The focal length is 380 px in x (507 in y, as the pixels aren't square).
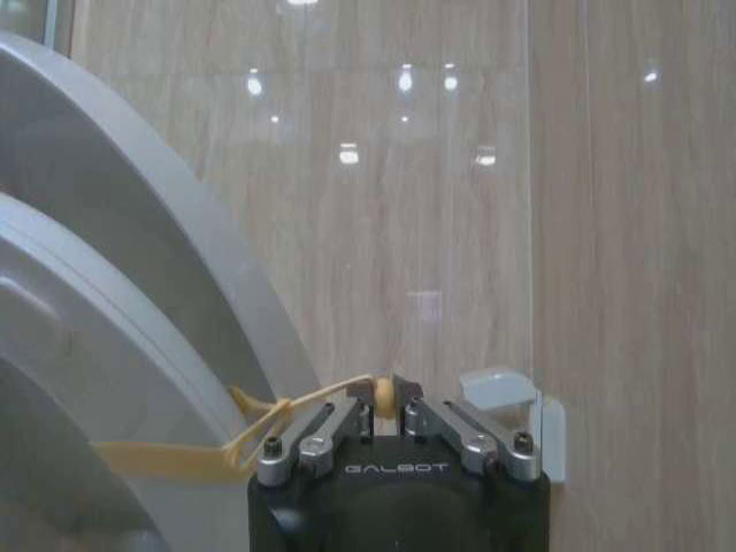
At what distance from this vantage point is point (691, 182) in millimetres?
321

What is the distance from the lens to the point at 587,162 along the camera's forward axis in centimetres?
49.9

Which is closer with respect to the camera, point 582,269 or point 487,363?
point 582,269

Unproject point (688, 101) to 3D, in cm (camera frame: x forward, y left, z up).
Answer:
(32.7, -28.3, 12.0)

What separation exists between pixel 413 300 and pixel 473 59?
15.70 inches

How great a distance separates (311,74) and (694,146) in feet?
2.221

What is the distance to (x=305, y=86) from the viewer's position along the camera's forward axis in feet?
2.614

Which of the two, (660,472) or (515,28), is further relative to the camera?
(515,28)

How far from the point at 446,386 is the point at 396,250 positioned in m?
0.221

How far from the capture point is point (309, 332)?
744 millimetres

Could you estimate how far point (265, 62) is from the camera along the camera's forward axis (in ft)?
2.657

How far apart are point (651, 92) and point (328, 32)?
629 millimetres

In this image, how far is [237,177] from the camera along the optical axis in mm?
793

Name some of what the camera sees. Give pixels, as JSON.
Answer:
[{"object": "raised lid", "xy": [138, 220]}]

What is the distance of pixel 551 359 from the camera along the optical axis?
1.990ft

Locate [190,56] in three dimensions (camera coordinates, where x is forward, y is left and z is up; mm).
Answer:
(825, 404, 377)

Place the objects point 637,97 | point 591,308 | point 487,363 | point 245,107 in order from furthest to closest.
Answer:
point 245,107 → point 487,363 → point 591,308 → point 637,97

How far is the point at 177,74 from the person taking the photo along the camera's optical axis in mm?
824
